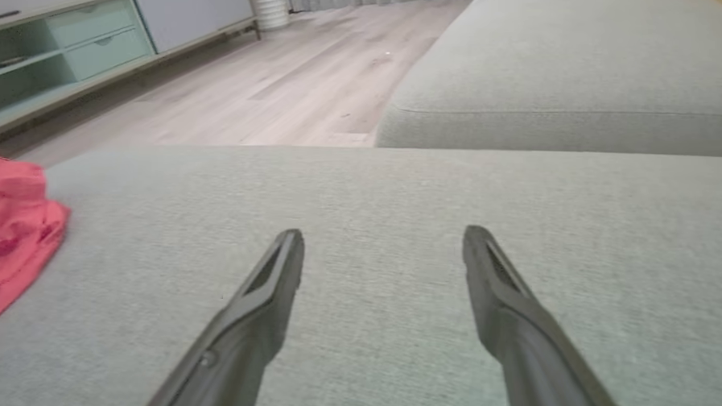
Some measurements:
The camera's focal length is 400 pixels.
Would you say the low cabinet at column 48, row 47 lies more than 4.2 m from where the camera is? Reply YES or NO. NO.
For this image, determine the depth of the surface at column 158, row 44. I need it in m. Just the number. 2.23
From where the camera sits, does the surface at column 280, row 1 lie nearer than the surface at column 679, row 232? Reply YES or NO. NO.
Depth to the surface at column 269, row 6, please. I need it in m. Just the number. 3.14
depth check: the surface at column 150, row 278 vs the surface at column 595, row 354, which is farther surface at column 150, row 278
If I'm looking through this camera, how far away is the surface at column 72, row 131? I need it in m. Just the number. 1.87
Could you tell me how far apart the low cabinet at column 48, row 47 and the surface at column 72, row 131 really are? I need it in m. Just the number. 0.38
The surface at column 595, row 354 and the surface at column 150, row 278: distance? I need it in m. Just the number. 0.24
